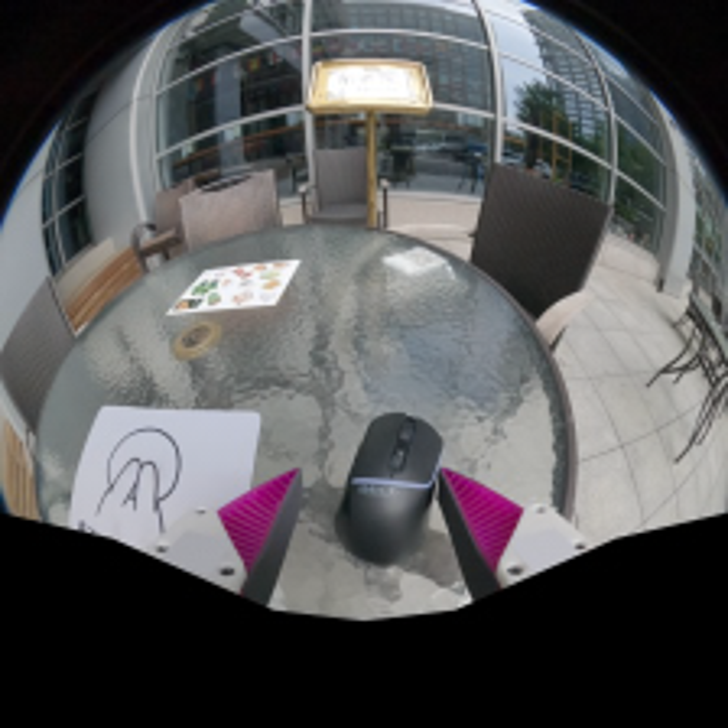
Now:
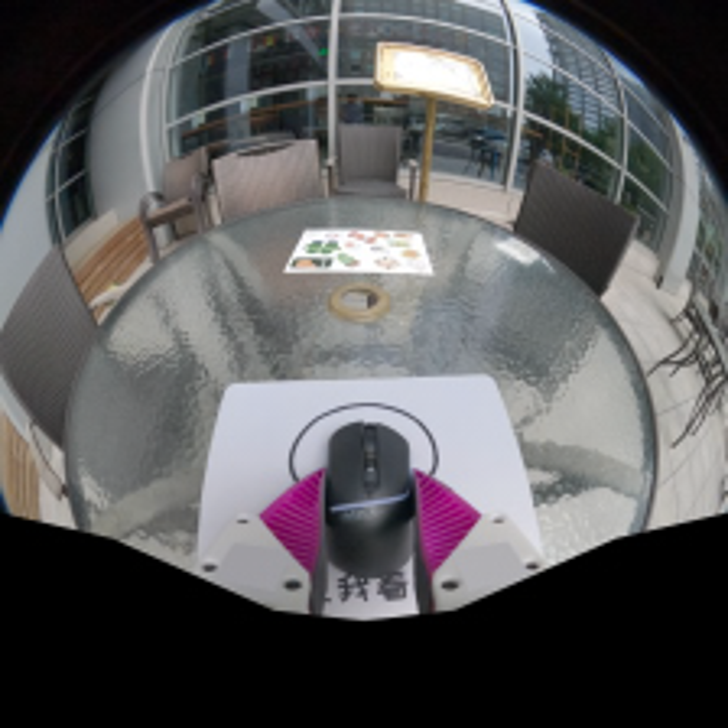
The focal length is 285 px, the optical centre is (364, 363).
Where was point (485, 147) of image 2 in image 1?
[468, 160]
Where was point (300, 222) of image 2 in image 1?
[207, 262]
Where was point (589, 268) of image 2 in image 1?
[559, 270]
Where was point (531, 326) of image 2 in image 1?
[360, 352]
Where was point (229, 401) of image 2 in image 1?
[98, 419]
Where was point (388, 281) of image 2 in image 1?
[230, 316]
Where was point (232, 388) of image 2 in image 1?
[102, 410]
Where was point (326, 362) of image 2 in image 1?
[149, 394]
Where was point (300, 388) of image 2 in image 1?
[128, 413]
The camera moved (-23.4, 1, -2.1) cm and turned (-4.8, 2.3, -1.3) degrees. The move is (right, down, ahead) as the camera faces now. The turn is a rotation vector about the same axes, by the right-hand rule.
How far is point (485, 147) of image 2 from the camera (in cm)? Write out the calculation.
In image 1: (468, 160)
Lens distortion: too large to triangulate
Depth by eye ≈ 211.1 cm
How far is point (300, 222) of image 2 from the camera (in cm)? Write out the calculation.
In image 1: (207, 262)
Lens distortion: too large to triangulate
Depth by eye ≈ 51.8 cm
